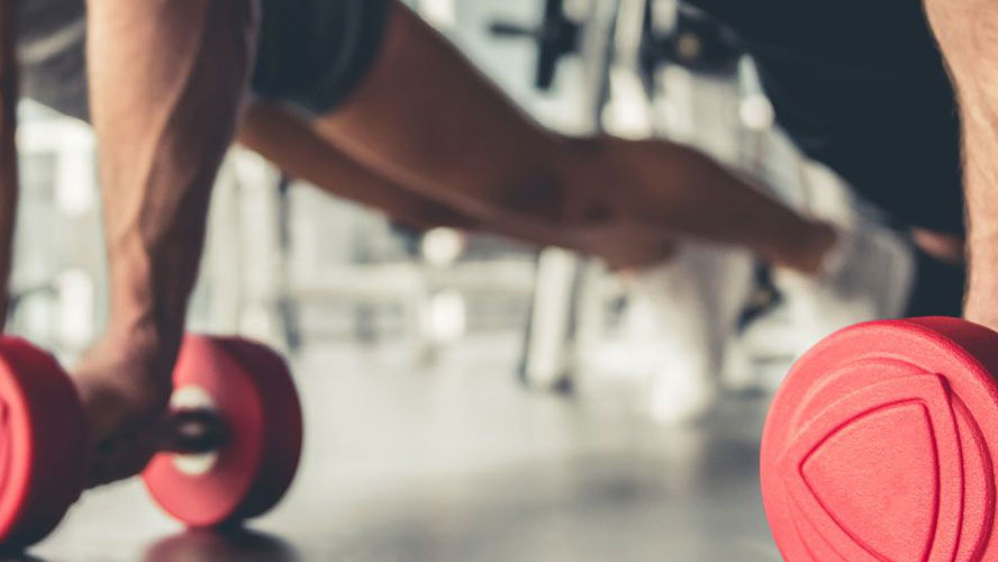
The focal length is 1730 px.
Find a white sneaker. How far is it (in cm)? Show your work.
Pixel: (688, 324)
Endpoints: (668, 420), (704, 243)
Span in the image = √((704 - 668)² + (420 - 243)²) = 181 px
True span ≈ 23.0 cm
Depth = focal length × true span / span in the image = 1730 × 23.0 / 181 = 219.8 cm
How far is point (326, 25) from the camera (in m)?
1.498
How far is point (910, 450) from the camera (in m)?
0.864
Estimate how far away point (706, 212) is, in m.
1.960
